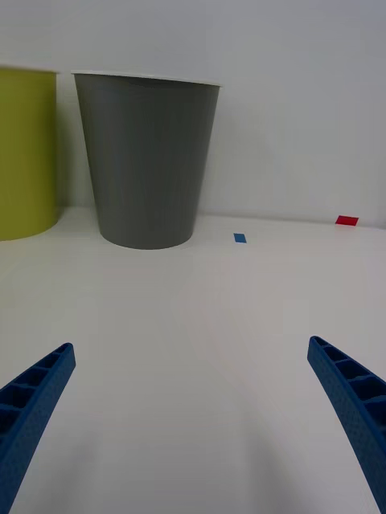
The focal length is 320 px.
Would you mind estimating how wide the gray bin seen at (148, 156) is? Tell me briefly.

16.4 cm or so.

